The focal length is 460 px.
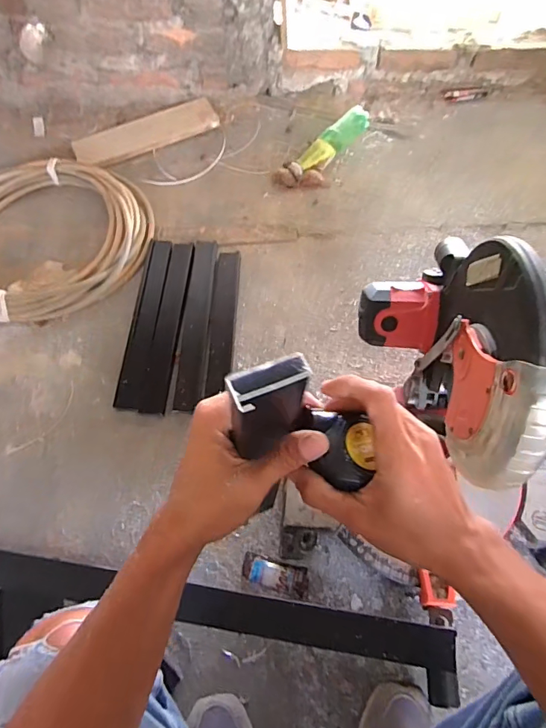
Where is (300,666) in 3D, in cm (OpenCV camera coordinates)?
(3.8, 42.4, 64.3)

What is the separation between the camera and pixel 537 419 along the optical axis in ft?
1.311

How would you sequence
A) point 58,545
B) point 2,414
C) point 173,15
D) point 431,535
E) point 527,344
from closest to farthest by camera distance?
point 431,535 < point 527,344 < point 58,545 < point 2,414 < point 173,15

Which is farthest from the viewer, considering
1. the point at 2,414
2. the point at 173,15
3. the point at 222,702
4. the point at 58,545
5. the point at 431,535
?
the point at 173,15

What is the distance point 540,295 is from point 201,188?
0.834 m

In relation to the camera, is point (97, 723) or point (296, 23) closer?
point (97, 723)

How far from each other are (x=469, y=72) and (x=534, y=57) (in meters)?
0.154

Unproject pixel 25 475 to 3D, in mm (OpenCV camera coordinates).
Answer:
(-420, 189, 777)

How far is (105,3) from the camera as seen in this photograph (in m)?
1.015

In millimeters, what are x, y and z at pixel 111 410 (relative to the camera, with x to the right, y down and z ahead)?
(-290, 84, 826)

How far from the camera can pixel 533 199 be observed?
3.309 ft

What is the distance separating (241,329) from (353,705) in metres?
0.622

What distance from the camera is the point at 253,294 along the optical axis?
3.081 ft

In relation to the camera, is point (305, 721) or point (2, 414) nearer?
point (305, 721)

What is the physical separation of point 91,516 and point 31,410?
0.769 ft

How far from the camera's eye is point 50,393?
2.799ft

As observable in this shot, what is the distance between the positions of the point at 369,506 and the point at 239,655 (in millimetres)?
480

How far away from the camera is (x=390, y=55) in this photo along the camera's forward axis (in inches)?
44.04

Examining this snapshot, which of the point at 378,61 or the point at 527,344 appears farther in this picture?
the point at 378,61

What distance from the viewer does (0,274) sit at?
3.211ft

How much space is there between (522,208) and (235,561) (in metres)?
0.936

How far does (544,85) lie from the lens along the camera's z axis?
3.701 ft

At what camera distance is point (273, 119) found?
3.814 ft
